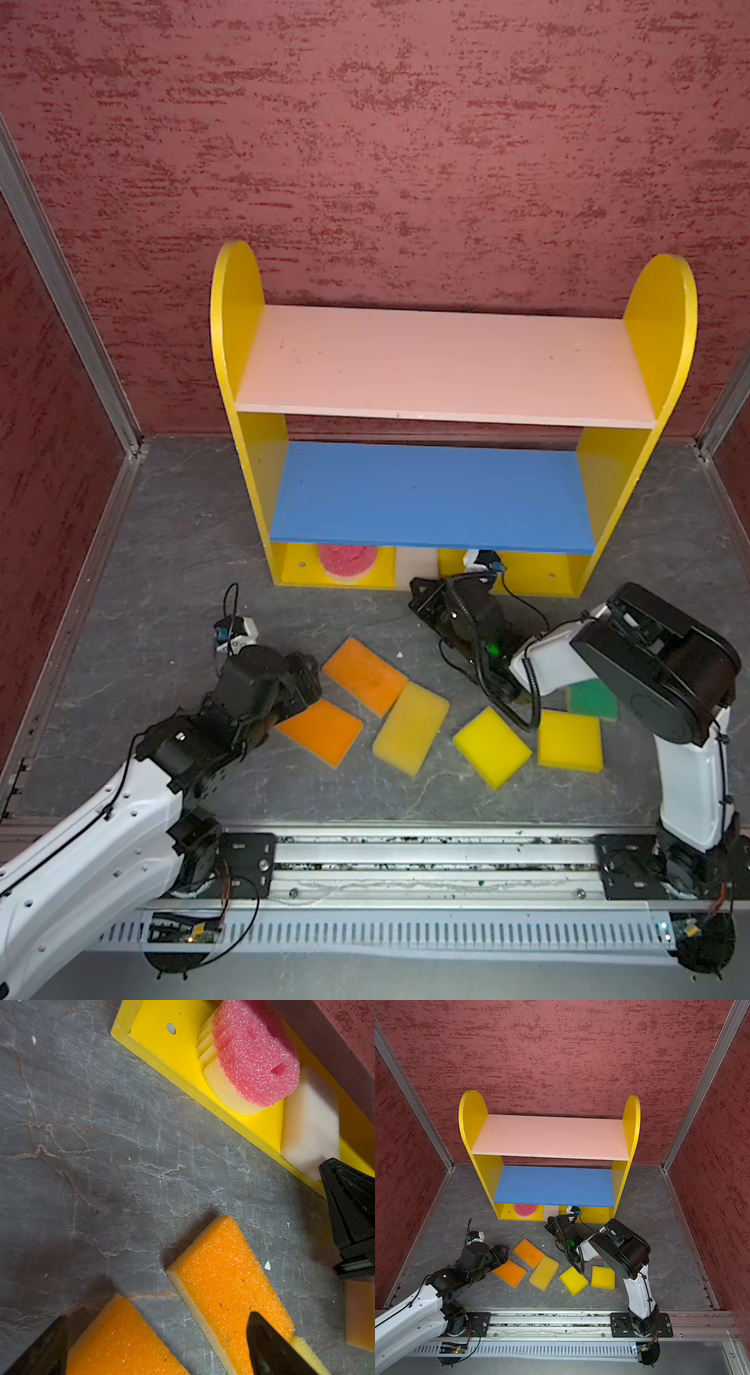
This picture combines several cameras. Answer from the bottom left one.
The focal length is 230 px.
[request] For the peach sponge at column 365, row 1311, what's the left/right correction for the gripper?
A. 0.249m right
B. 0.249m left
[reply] A. 0.249m right
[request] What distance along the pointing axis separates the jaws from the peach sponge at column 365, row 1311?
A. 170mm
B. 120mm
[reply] B. 120mm
